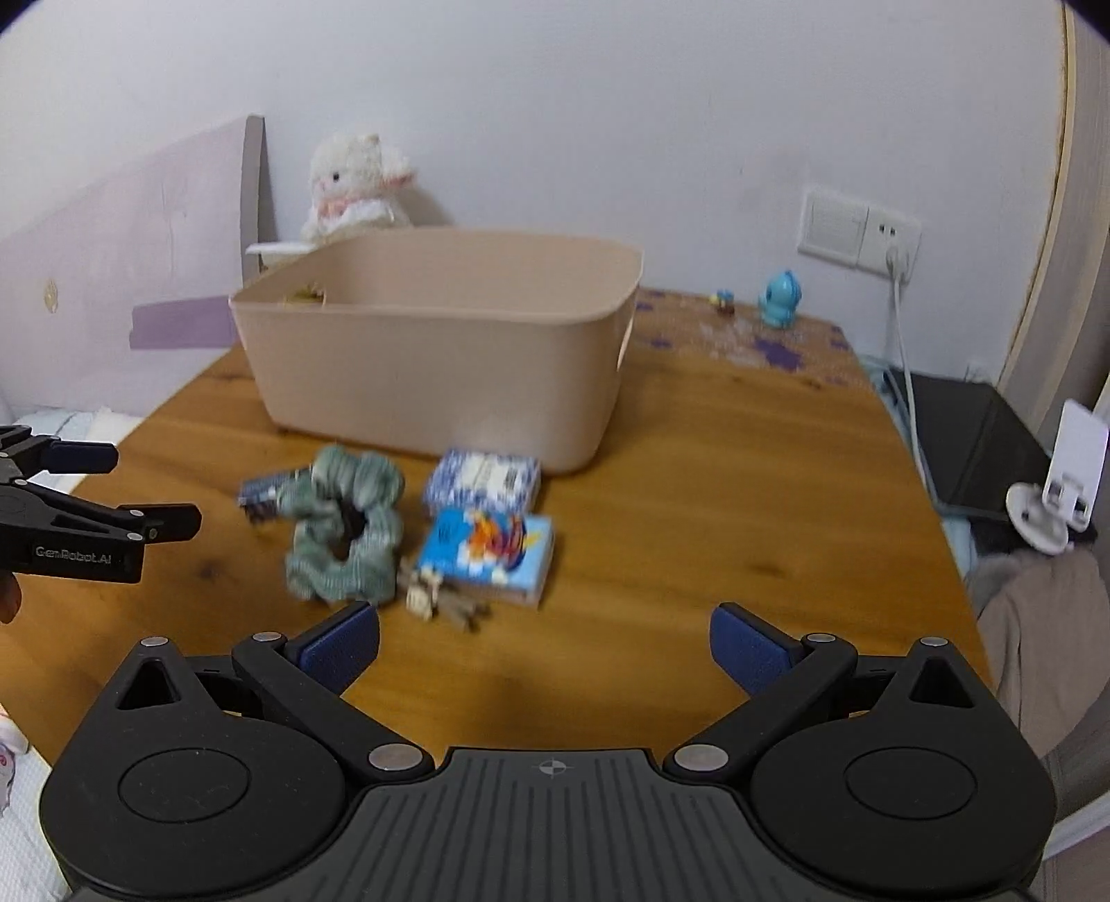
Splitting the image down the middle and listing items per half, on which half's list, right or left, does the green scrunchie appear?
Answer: left
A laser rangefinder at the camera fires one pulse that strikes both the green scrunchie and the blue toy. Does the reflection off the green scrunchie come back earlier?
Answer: yes
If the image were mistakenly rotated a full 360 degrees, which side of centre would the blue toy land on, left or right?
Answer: right
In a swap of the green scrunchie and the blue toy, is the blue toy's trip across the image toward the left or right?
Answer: left
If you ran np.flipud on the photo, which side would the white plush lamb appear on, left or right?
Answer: left
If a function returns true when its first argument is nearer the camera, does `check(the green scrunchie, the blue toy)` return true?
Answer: yes
